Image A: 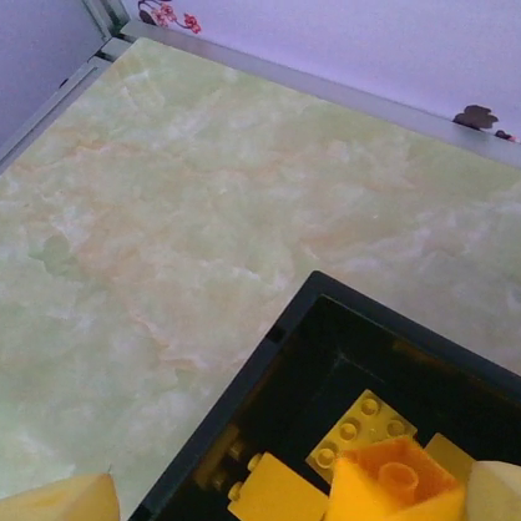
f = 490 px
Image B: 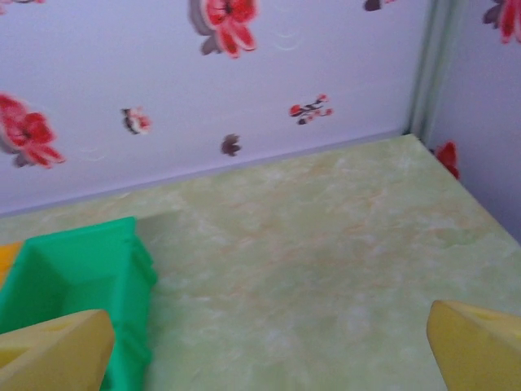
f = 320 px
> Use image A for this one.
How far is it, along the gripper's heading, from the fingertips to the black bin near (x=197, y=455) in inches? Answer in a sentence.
Looking down the gripper's axis, the fingertips are behind the black bin near (x=197, y=455) by 3.2 in.
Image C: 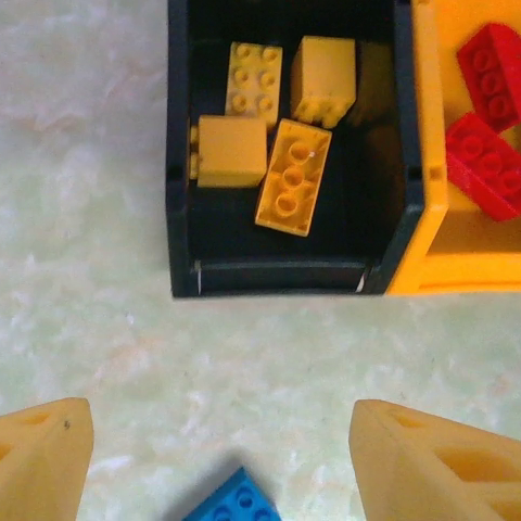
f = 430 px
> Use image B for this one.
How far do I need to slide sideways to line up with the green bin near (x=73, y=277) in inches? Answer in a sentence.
Taken left-right from the claw, the green bin near (x=73, y=277) is located 8.8 in left.
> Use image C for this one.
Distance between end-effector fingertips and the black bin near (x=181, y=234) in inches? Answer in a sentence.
The Euclidean distance from the gripper fingertips to the black bin near (x=181, y=234) is 4.5 in.
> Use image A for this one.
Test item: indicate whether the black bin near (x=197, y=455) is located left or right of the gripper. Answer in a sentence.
Aligning the TCP with the black bin near (x=197, y=455) requires a shift to the left.
